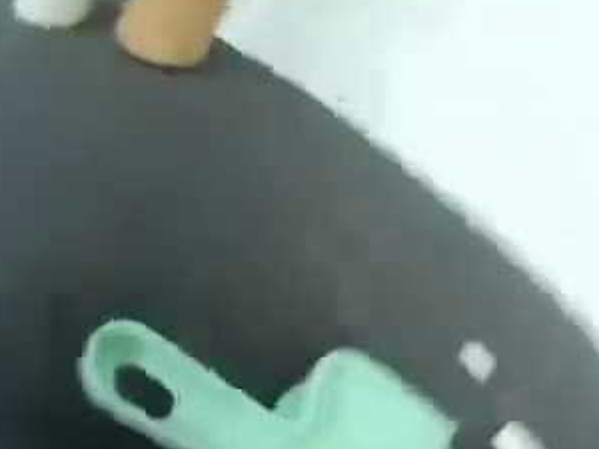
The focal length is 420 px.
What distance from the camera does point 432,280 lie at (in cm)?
35.2

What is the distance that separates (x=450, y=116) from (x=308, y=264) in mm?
310

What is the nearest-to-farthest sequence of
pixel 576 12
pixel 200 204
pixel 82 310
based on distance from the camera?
pixel 82 310
pixel 200 204
pixel 576 12

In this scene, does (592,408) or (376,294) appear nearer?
(376,294)

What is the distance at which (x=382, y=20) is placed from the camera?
0.416 metres

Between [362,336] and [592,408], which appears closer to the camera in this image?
[362,336]

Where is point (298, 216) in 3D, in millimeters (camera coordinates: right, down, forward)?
(-1, -6, 293)

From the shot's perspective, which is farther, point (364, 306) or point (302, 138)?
point (302, 138)

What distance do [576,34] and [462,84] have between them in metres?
0.159

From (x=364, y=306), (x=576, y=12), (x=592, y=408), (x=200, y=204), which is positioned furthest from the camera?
(x=592, y=408)

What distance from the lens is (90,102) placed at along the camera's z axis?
248mm

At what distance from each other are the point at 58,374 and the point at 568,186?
1.925 feet

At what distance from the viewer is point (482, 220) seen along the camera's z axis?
1.770 feet

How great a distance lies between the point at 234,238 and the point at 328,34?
0.303 m

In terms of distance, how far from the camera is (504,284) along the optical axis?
0.466 metres

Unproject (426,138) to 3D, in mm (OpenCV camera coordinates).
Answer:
(152, -108, 490)

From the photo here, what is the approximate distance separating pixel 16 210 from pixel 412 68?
16.27 inches

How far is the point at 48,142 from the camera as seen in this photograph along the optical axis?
0.205 meters

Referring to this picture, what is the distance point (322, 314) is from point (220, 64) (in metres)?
0.287

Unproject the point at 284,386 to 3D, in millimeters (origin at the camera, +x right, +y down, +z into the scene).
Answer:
(-8, 76, 189)

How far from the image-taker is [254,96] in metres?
0.391

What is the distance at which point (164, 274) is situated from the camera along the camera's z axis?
0.194 m

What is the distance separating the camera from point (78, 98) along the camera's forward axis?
0.244 m
